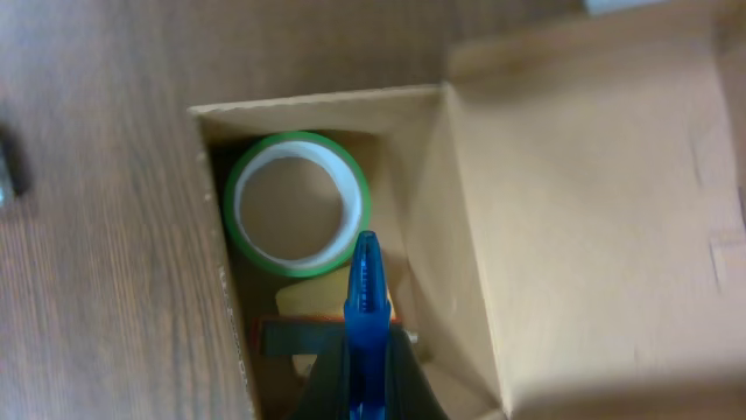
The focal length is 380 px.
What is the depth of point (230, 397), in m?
0.263
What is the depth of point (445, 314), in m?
0.257
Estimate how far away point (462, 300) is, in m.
0.233
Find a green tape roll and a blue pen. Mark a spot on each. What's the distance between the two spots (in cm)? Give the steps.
Green tape roll: at (301, 145), depth ≈ 24.1 cm
Blue pen: at (366, 305), depth ≈ 8.0 cm
Offset in the image plane ≈ 7.4 cm
Depth offset = 24.1 - 8.0 = 16.1 cm
Total distance = sqrt(offset in the image plane^2 + depth offset^2) = sqrt(7.4^2 + 16.1^2) = 17.7 cm
